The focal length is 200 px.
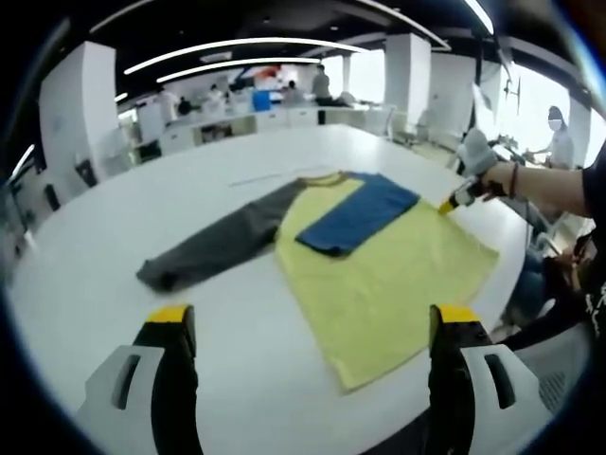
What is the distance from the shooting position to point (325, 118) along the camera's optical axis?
344.1cm

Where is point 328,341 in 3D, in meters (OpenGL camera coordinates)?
(0.019, -0.129, -0.190)

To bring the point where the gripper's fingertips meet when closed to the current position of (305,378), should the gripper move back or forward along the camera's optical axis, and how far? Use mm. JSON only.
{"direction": "forward", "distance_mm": 32}

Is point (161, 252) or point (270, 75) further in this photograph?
point (270, 75)

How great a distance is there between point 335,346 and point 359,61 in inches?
246.01

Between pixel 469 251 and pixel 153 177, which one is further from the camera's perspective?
pixel 153 177

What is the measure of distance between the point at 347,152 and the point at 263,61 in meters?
6.136

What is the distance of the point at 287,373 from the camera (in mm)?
160

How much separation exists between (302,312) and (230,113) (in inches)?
97.67

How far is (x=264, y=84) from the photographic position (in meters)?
4.757

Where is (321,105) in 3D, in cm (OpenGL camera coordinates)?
(15.7, 164.0, -248.8)

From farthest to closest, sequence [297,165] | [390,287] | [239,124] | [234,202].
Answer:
[239,124], [297,165], [234,202], [390,287]

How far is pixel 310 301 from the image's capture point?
23.3 centimetres

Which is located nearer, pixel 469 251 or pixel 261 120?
pixel 469 251

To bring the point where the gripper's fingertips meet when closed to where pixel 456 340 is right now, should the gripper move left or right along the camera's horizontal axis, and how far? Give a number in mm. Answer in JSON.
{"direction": "right", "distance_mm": 66}

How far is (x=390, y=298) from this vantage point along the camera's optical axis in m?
0.230

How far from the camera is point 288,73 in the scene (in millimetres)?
4770

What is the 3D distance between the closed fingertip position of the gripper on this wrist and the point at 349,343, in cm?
11.1

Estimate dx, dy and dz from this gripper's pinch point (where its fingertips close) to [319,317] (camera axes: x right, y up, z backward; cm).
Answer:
(1.3, -5.9, -9.1)

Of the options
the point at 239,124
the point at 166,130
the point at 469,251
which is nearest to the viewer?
the point at 469,251

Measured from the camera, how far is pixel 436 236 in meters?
0.319

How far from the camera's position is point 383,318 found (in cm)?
20.9

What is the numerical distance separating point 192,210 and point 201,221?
0.192 ft

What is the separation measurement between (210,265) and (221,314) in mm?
84

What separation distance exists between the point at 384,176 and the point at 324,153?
0.819 ft

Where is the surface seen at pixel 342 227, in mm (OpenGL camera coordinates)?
(55, -9, -342)

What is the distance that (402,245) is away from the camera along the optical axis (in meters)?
0.305
